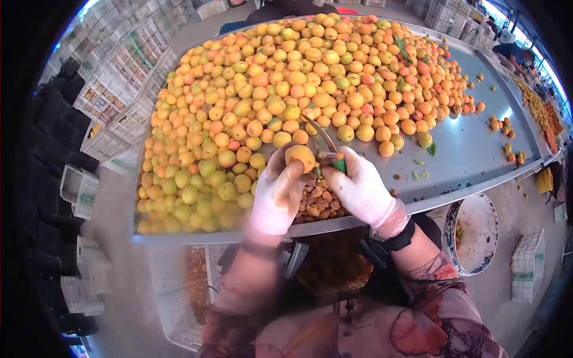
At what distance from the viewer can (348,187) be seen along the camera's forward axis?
0.788 ft

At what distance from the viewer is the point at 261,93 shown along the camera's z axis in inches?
17.96

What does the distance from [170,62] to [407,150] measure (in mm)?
1256

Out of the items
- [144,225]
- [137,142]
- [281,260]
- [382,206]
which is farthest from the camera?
[137,142]

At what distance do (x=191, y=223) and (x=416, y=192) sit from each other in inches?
23.18

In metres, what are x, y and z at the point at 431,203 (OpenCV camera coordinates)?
(0.318, 0.044, 0.358)

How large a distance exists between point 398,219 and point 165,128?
68.2 centimetres

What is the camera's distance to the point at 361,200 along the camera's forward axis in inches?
9.30

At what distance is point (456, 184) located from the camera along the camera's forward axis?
0.406m

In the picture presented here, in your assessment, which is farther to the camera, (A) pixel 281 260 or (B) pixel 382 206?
(A) pixel 281 260

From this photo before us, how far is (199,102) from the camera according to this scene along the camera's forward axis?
0.485 m

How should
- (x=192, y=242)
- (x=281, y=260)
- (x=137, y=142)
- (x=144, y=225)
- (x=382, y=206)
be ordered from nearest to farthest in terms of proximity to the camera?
(x=382, y=206) < (x=281, y=260) < (x=192, y=242) < (x=144, y=225) < (x=137, y=142)

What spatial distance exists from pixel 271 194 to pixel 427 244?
0.265 metres

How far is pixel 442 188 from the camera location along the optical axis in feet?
1.349

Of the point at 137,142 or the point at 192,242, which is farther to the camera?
the point at 137,142

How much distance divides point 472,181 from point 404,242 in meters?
0.452

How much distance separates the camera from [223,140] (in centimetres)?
45.1

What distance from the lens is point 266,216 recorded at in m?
0.271

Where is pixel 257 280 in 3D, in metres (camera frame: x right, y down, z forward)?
(-0.070, 0.161, 0.274)

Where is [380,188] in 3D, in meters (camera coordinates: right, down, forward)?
(0.114, 0.005, 0.242)

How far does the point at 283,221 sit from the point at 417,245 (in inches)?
8.59

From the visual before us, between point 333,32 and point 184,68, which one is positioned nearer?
point 333,32

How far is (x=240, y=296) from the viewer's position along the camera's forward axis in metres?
0.259
